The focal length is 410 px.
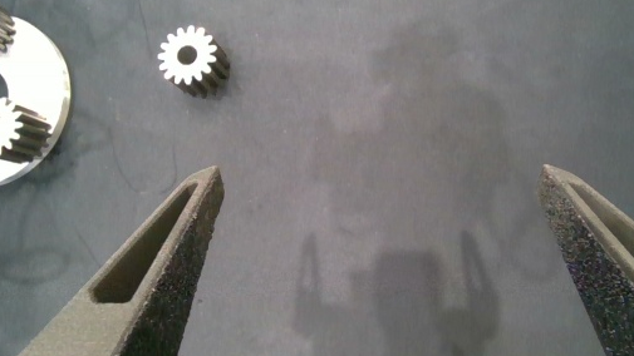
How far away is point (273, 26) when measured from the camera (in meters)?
0.311

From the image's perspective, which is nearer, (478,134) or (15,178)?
(478,134)

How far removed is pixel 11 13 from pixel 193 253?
35.8 cm

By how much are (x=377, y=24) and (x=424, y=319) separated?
0.209 metres

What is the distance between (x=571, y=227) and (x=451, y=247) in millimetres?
167

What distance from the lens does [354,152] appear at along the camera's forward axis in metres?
0.285

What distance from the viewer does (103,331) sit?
73 millimetres

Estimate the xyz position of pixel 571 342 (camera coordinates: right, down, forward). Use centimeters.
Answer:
(16.1, 10.4, 24.2)

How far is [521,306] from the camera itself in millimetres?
251

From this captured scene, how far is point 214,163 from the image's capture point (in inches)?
11.78

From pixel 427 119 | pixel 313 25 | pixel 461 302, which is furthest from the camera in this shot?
pixel 313 25

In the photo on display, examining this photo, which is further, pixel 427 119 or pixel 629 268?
pixel 427 119

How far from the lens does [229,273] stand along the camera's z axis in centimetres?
28.5

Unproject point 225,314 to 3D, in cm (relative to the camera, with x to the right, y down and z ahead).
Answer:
(-6.3, 9.4, 28.0)

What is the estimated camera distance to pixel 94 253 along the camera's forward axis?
0.992ft

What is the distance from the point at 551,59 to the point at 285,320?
255mm

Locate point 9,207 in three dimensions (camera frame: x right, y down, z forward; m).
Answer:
(-0.232, 0.023, 0.320)

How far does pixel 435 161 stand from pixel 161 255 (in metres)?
0.219

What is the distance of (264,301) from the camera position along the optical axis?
278 millimetres

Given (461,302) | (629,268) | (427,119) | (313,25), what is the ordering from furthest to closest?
(313,25) > (427,119) > (461,302) > (629,268)

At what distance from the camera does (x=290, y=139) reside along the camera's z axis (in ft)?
0.964

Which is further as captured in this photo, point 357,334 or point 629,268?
point 357,334
